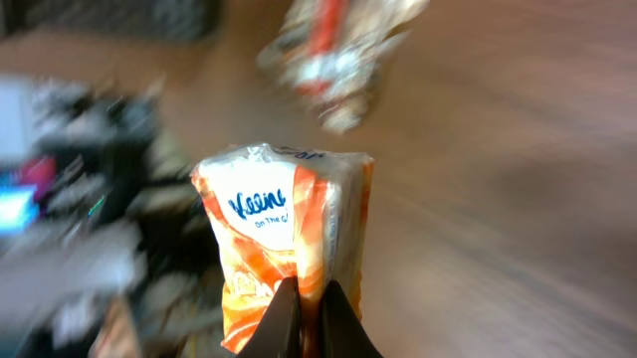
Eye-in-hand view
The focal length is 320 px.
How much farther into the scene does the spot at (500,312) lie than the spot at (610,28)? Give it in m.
0.054 m
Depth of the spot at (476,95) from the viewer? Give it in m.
0.245 m
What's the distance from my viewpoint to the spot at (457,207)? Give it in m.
0.261 m
